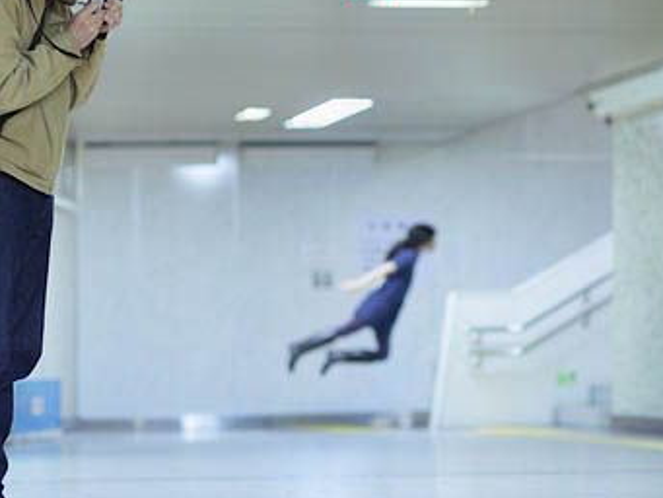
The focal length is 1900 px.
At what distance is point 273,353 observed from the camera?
2478 cm

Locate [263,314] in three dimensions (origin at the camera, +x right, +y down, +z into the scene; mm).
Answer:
(-887, 849, 24800)

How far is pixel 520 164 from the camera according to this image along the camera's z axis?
23.4m

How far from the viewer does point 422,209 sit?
81.9 feet

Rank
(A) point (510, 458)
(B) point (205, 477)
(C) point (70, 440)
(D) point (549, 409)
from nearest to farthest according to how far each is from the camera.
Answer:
(B) point (205, 477) → (A) point (510, 458) → (C) point (70, 440) → (D) point (549, 409)

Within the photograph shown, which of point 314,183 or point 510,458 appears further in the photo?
point 314,183

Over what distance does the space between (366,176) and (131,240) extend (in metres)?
3.19

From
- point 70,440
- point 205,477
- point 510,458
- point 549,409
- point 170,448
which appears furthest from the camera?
point 549,409

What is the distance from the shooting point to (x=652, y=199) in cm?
1876

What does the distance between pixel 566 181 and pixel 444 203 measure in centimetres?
194

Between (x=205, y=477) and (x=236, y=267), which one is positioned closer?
(x=205, y=477)

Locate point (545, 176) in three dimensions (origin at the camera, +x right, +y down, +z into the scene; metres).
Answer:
(2.67, -0.91, 23.57)

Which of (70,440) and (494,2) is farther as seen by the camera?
(70,440)

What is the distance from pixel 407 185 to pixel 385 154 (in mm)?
499

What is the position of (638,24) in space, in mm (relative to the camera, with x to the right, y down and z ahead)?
(2513, -1837, 15406)

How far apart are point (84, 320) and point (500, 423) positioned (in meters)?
5.99

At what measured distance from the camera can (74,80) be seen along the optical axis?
5.64 meters

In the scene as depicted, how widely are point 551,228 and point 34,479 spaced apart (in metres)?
14.9

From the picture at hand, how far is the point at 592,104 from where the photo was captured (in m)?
19.7

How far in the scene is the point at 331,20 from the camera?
1518 cm

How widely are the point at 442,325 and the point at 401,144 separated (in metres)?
2.44

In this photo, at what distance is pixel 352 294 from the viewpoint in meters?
24.7

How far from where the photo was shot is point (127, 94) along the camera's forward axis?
19881 millimetres
